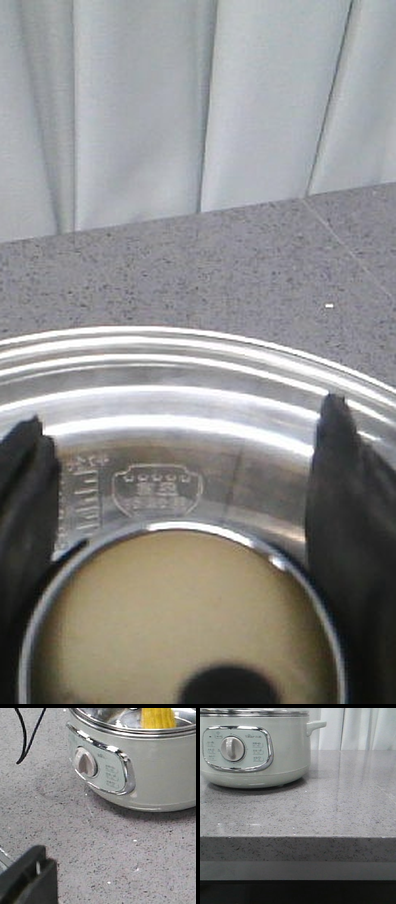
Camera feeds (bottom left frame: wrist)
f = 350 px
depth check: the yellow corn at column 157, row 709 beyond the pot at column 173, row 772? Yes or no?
Yes

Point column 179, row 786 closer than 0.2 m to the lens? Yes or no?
No

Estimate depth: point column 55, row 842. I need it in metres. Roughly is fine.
0.46 m

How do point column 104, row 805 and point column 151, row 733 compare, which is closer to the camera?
Point column 151, row 733

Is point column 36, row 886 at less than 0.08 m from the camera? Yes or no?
No

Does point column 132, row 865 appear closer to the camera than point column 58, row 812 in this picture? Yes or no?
Yes

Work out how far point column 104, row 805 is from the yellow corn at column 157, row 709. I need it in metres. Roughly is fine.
0.15 m

